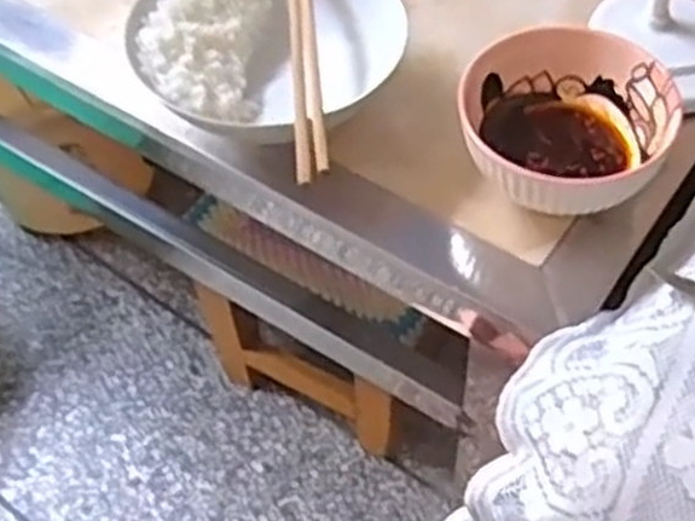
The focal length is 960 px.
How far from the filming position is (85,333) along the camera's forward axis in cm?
112.8

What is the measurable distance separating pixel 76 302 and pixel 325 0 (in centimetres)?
67.0

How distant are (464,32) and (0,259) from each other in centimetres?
76.2

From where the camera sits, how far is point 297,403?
1.058m

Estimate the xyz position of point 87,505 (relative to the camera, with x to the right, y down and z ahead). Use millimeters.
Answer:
(-262, 250, 1001)

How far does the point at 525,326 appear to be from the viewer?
1.679 feet

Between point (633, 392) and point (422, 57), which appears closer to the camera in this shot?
point (633, 392)

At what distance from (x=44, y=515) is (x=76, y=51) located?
556 millimetres

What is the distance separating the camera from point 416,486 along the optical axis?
99.4 centimetres

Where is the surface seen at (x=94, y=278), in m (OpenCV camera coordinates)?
(-0.297, 0.022, 1.177)

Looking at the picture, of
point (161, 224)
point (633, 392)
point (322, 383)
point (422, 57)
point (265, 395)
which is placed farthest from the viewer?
point (265, 395)

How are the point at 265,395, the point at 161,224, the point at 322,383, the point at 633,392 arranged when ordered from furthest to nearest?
the point at 265,395 > the point at 322,383 > the point at 161,224 > the point at 633,392

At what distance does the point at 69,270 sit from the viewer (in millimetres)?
1186

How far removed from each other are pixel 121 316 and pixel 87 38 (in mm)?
554

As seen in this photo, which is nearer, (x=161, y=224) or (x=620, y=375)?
(x=620, y=375)

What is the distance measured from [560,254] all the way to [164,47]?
24.7 centimetres

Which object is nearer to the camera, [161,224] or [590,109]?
[590,109]

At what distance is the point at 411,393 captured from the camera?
2.401 ft

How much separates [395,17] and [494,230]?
0.138 metres

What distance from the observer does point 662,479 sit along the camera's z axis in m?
0.413

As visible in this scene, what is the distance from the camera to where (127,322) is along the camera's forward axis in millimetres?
1137

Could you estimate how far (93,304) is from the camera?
3.785ft

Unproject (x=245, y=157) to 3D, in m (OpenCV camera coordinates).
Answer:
(-0.057, -0.059, 0.564)
